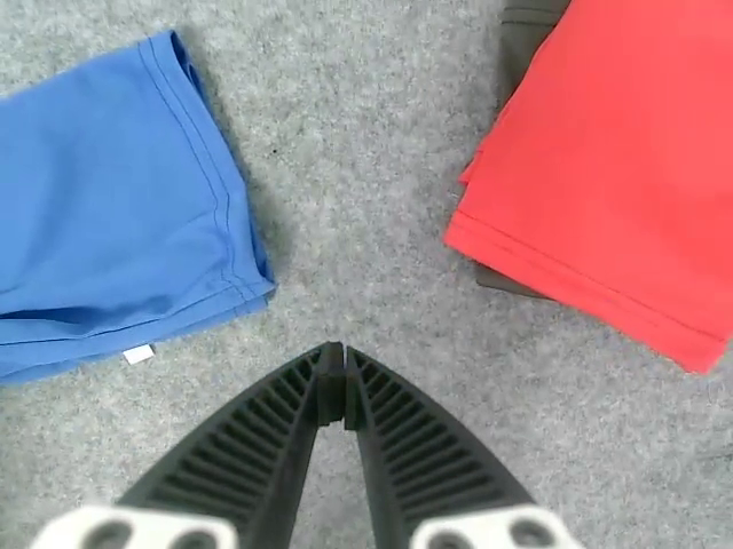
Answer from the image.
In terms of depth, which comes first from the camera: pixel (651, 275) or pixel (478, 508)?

Pixel (478, 508).

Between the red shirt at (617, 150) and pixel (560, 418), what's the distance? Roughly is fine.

6 in.

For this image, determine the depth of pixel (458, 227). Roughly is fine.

10 in.

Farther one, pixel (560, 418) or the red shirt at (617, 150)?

Pixel (560, 418).

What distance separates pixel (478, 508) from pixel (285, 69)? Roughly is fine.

10 in.

